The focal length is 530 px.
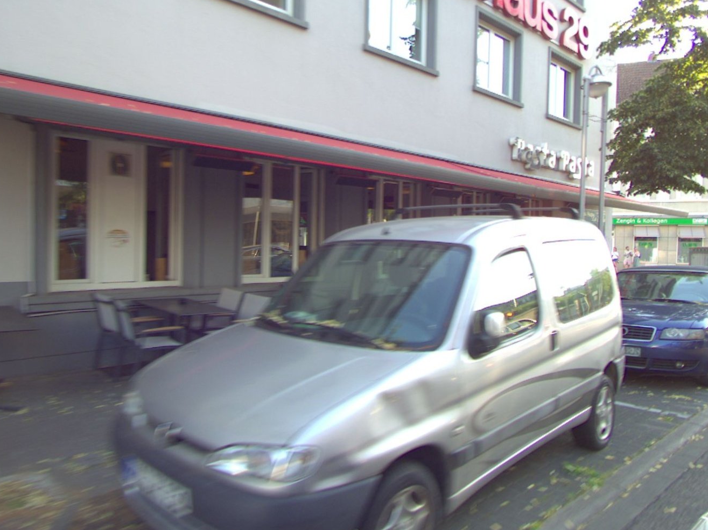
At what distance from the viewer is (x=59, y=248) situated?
19.4 feet

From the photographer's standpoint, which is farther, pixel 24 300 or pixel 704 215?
pixel 704 215

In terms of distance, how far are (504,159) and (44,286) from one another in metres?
9.94

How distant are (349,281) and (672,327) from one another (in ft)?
16.1

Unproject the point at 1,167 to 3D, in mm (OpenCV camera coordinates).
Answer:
(-3583, -952, 5039)

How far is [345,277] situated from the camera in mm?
3206

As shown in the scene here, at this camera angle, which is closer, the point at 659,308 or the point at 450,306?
the point at 450,306

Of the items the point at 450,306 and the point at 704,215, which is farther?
the point at 704,215

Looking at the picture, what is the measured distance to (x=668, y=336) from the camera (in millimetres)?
6492

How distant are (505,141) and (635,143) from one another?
3.12 m

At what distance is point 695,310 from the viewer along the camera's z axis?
264 inches

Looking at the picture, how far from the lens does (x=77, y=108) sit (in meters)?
3.78

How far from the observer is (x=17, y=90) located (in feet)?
11.4

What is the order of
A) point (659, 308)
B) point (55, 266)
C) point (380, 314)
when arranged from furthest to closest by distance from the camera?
1. point (659, 308)
2. point (55, 266)
3. point (380, 314)

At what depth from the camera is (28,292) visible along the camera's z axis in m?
5.25

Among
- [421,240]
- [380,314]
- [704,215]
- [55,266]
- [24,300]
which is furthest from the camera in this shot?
[704,215]

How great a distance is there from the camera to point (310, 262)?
146 inches

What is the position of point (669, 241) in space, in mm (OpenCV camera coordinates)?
(21257, -1622, 39339)

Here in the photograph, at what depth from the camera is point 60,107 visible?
368 cm

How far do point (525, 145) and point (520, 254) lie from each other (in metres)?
9.97

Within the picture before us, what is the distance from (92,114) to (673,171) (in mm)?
11627

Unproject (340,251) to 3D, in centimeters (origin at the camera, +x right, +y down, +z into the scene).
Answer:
(-10, -9, 358)

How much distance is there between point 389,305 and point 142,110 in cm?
251
